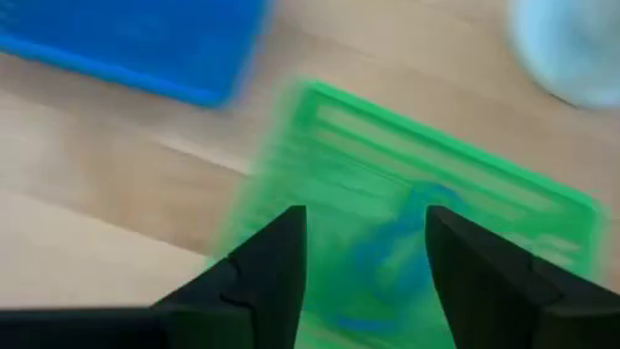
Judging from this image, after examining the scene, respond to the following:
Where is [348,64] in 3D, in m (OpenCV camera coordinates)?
(0.023, -0.066, 0.238)

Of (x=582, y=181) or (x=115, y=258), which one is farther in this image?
(x=582, y=181)

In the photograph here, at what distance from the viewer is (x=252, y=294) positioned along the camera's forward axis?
0.062 meters

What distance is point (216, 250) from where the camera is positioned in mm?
216

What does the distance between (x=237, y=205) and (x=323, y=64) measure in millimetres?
96

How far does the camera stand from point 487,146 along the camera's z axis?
0.771 feet

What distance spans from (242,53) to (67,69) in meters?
0.097

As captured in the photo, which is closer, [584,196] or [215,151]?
[584,196]

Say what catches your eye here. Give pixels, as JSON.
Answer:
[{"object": "green basket", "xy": [482, 220]}]

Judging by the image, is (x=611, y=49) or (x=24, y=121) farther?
(x=24, y=121)

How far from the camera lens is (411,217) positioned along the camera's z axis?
22.4 cm

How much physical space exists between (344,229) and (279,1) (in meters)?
0.143

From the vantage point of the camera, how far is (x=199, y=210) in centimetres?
21.9

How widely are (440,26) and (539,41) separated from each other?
6.1cm

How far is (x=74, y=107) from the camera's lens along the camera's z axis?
22.4 cm

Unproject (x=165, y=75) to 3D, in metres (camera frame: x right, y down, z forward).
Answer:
(-0.081, -0.056, 0.228)

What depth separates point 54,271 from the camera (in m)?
0.210

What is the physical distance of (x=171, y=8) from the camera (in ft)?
0.769
